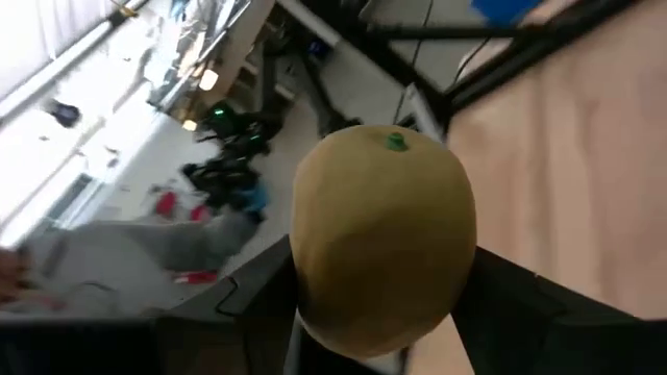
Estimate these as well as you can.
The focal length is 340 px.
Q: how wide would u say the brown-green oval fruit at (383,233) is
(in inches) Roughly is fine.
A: roughly 2 in
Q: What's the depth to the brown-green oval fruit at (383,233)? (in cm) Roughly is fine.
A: It's roughly 8 cm from the lens.
